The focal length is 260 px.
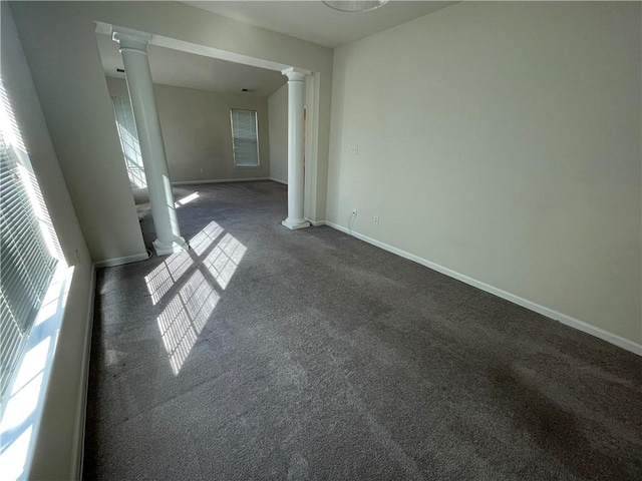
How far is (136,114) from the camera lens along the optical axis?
255cm

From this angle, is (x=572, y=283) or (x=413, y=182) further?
(x=413, y=182)

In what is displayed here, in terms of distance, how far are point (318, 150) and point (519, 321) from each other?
10.0 ft

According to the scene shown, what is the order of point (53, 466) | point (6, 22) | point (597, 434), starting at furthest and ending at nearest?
point (6, 22), point (597, 434), point (53, 466)

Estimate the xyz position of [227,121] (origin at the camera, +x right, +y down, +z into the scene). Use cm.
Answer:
(-271, -343, 761)

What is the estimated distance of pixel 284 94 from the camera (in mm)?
7207

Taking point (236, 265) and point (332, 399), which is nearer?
point (332, 399)

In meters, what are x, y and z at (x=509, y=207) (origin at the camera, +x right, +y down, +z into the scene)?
(1.61, -0.28, 2.25)

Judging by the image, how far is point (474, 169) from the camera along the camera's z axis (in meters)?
2.40

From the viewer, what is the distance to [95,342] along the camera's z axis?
1733 mm

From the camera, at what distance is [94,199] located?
8.07 feet

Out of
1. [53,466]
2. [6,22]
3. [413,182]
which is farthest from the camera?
[413,182]

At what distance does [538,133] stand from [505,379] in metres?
1.78

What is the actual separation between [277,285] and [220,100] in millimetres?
6927

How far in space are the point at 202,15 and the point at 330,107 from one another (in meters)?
1.77

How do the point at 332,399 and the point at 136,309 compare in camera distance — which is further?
the point at 136,309

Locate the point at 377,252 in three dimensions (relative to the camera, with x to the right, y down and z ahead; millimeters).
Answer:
(721, 147, 3354)

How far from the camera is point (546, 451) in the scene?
47.6 inches

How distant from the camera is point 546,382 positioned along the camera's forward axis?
1568 mm

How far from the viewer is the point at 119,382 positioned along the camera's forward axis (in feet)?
4.79

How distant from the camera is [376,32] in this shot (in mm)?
2926

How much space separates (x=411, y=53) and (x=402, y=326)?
2.65 meters

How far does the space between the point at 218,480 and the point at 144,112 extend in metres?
2.95
